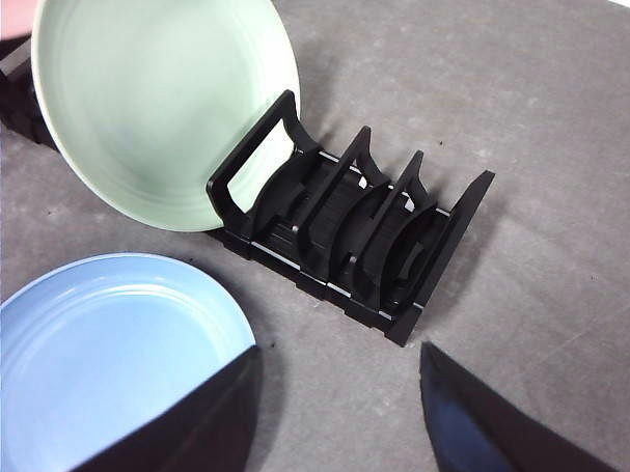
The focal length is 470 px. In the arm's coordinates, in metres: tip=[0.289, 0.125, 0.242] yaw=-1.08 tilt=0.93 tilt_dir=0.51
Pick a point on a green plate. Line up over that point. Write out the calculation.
Green plate: at (157, 104)
Where the gripper would land: (343, 467)
Gap right in the image ~ -0.133 m
Gap up in the image ~ 0.220 m
Image right, in the arm's axes = (cos(yaw), sin(yaw)) = (cos(-1.08), sin(-1.08)) = (0.471, -0.882)
Image up, in the arm's axes = (-sin(yaw), cos(yaw)) = (0.882, 0.471)
Move = gap right * image right + gap up * image up = -0.133 * (0.471, -0.882) + 0.220 * (0.882, 0.471) = (0.131, 0.221) m
New position = tip + move = (0.289, 0.125) + (0.131, 0.221) = (0.420, 0.346) m
Length of the move = sqrt(0.131**2 + 0.221**2) = 0.257 m
Already lined up (within 0.02 m)? 0.257 >= 0.02, so no
